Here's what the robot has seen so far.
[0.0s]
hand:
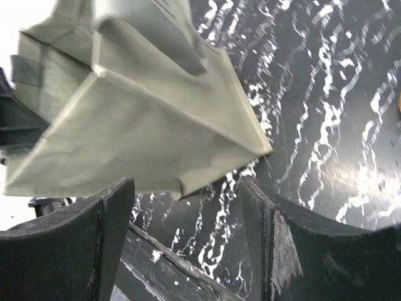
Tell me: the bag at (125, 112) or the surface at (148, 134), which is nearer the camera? The bag at (125, 112).
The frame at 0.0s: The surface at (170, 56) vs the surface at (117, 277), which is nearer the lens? The surface at (170, 56).
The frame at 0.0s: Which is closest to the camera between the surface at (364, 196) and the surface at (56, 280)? The surface at (56, 280).
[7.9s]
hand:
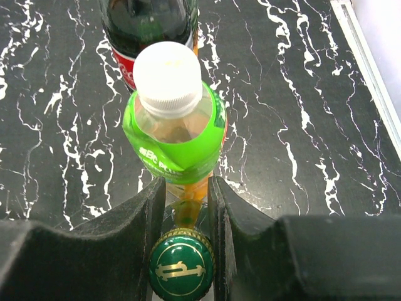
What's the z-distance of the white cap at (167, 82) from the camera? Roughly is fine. 10 centimetres.
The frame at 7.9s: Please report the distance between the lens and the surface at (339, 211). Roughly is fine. 30 centimetres.
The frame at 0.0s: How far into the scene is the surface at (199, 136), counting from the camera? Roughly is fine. 30 centimetres.
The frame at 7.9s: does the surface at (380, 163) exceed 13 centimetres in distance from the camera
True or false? True.
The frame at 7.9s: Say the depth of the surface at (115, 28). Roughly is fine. 16 centimetres.
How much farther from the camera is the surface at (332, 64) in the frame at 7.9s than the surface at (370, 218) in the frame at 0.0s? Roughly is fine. 6 centimetres.
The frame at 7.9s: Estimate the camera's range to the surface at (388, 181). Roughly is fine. 32 centimetres.
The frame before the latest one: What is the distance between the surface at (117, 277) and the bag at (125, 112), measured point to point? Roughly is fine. 45 centimetres.
